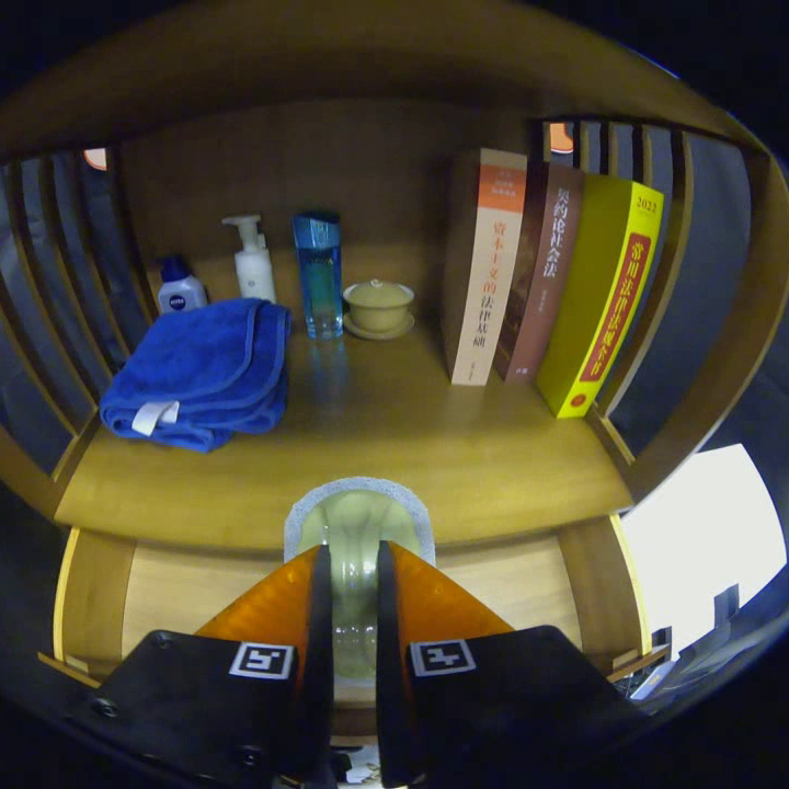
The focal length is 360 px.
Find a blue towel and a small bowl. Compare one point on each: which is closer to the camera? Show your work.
Blue towel: at (205, 363), depth ≈ 31.3 cm
Small bowl: at (376, 297), depth ≈ 40.7 cm
Compare the depths: 31.3 < 40.7
Closer to the camera: blue towel
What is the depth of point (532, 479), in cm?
28.1
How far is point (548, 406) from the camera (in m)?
0.351
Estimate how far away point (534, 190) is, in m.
0.231
